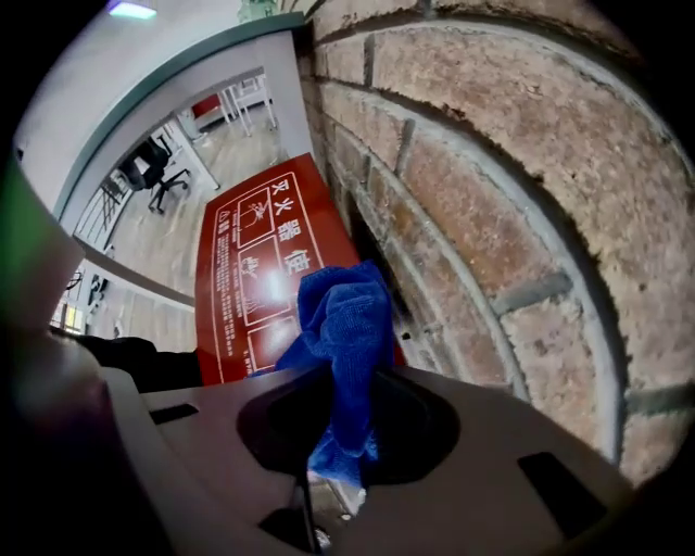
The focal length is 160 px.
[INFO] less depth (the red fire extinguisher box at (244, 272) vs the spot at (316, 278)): spot at (316, 278)
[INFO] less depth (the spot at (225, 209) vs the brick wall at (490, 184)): brick wall at (490, 184)
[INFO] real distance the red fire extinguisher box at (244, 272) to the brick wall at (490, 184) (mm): 200
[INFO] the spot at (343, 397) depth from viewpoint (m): 0.082
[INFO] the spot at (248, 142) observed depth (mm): 1481
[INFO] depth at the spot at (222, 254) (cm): 16.3
